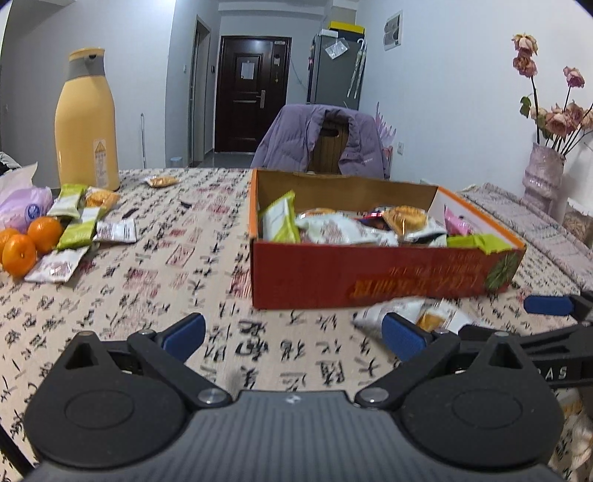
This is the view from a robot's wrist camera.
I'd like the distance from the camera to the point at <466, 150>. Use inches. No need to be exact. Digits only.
43

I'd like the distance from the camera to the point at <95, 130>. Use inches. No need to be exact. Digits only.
15

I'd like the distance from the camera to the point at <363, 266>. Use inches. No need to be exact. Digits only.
9

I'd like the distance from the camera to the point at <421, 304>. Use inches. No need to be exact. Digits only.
8

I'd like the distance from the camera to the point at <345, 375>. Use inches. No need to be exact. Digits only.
7

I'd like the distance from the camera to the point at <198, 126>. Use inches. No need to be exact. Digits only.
136

